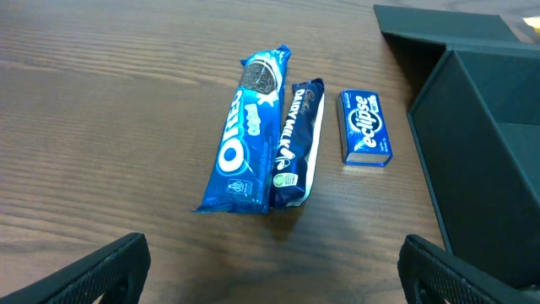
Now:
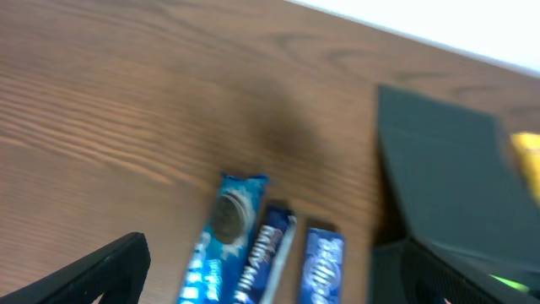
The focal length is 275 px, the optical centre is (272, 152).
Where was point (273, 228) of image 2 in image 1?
[305, 89]
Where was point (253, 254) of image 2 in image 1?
[292, 110]
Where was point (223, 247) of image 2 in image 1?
[258, 95]
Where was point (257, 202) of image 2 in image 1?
[283, 67]
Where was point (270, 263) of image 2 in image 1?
[309, 121]
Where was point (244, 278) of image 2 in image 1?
[287, 129]
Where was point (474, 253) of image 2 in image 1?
[515, 54]
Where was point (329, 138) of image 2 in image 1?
[340, 42]
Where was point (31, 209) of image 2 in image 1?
[64, 112]
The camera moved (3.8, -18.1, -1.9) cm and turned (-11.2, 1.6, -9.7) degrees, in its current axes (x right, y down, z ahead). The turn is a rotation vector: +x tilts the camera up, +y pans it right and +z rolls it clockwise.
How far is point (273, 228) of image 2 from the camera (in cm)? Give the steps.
Same point in image 1: (305, 89)
Lens distortion: small
With the camera's turn undone = (305, 89) rotated by (11.2, -1.6, 9.7) degrees = (315, 36)
Shift in y = 36 − 228 = -192 px
Pixels from centre = 36 − 152 = -116 px
Depth = (focal length × move down − pixels from centre × move ahead) ÷ shift = (275 × (-18.1) − (-116) × (-1.9)) ÷ (-192) = (-4977.5 − 220.4) ÷ (-192) = -5197.9 ÷ (-192) = 27.1 cm
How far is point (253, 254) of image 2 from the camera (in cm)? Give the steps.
Same point in image 1: (292, 110)
Lens distortion: small
With the camera's turn undone = (292, 110) rotated by (11.2, -1.6, 9.7) degrees = (297, 57)
Shift in y = 57 − 254 = -197 px
Pixels from centre = 57 − 152 = -95 px
Depth = (focal length × move down − pixels from centre × move ahead) ÷ shift = (275 × (-18.1) − (-95) × (-1.9)) ÷ (-197) = (-4977.5 − 180.5) ÷ (-197) = -5158 ÷ (-197) = 26.2 cm
